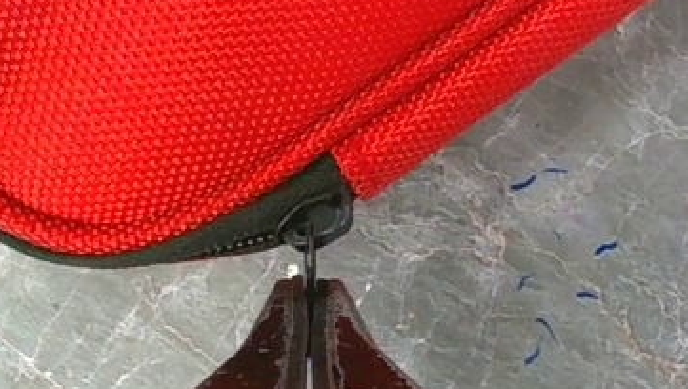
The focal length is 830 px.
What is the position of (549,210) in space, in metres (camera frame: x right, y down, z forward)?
(0.054, 0.004, 0.219)

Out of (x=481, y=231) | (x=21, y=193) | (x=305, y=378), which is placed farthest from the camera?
(x=481, y=231)

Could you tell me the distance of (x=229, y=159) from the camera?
127 mm

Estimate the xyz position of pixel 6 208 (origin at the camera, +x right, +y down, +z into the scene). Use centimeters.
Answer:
(-5.2, 0.2, 12.5)

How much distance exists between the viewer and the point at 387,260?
8.69 inches

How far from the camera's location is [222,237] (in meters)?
0.130

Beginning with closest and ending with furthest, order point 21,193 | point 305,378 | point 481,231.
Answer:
point 305,378, point 21,193, point 481,231

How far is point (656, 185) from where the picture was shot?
0.219m

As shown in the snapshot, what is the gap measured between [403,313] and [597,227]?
56 millimetres

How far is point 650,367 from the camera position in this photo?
222 mm

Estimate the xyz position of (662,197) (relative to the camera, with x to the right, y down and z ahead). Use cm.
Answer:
(8.4, 0.1, 21.9)

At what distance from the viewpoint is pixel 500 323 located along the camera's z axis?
0.726 ft

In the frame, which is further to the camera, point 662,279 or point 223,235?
point 662,279

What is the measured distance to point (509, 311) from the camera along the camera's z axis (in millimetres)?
221

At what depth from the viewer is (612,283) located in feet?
0.723

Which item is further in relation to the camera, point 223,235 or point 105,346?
point 105,346

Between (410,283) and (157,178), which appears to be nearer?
(157,178)

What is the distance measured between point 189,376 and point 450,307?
0.073m

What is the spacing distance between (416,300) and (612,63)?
8.0cm

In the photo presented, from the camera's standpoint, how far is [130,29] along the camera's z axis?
12.2 centimetres

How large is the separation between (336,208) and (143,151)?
0.031m
